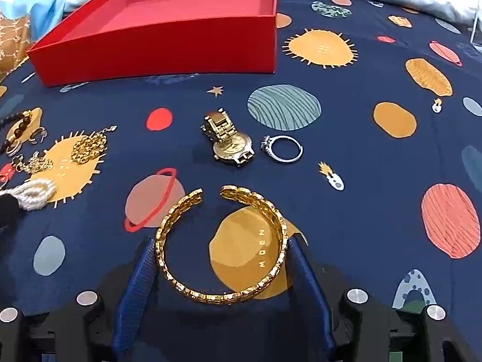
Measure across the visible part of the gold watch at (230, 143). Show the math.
Real size ~ 3.5 cm
Opposite edges: (215, 111), (240, 165)
Apparent size = sqrt((240 - 215)**2 + (165 - 111)**2) = 60 px
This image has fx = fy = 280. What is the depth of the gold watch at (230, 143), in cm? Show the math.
Distance from the camera = focal length * real size / apparent size = 280 * 3.5 / 60 = 16.3 cm
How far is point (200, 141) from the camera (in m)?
0.18
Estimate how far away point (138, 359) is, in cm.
10.3
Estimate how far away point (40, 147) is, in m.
0.20
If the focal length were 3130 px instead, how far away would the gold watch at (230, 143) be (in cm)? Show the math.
Distance from the camera = focal length * real size / apparent size = 3130 * 3.5 / 60 = 182.6 cm
